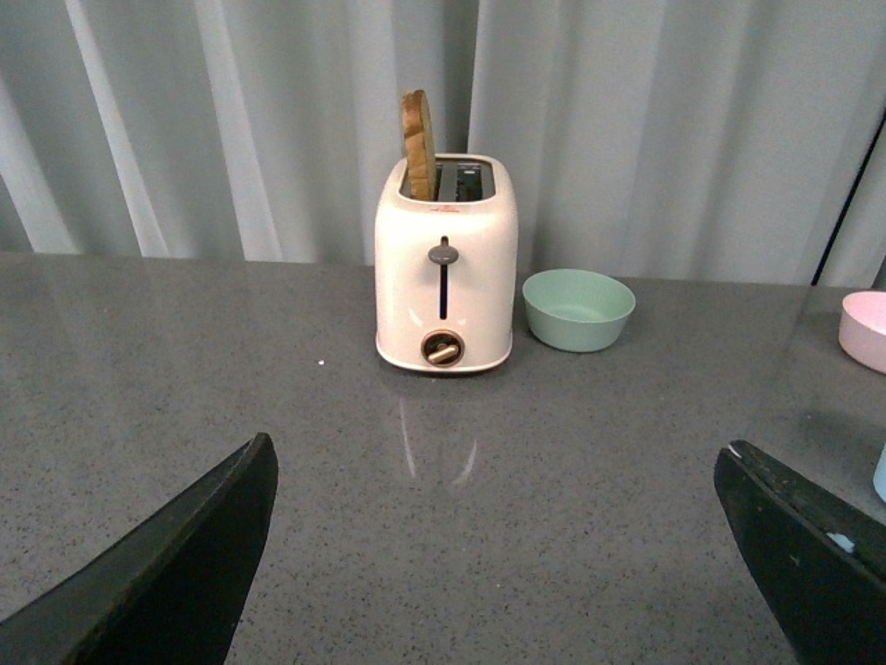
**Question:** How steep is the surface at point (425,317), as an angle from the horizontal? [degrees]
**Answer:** 88

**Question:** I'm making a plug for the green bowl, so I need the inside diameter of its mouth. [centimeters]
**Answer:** 12

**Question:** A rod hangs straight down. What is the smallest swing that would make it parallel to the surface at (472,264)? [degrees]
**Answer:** 1

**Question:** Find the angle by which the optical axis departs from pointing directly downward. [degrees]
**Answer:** 60

